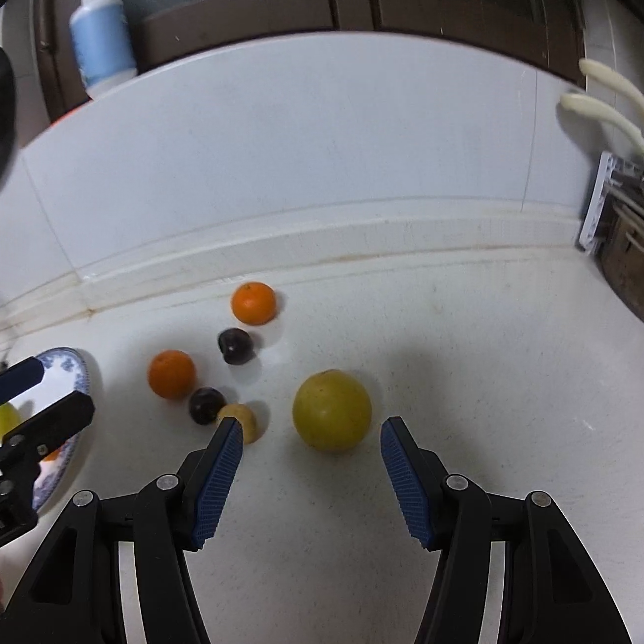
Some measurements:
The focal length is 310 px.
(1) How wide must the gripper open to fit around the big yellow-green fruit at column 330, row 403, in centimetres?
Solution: Looks like 5 centimetres.
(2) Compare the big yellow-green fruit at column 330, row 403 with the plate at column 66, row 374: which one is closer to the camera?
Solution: Closer: the big yellow-green fruit
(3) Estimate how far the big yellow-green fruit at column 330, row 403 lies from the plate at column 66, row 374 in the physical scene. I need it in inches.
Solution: 11 inches or so.
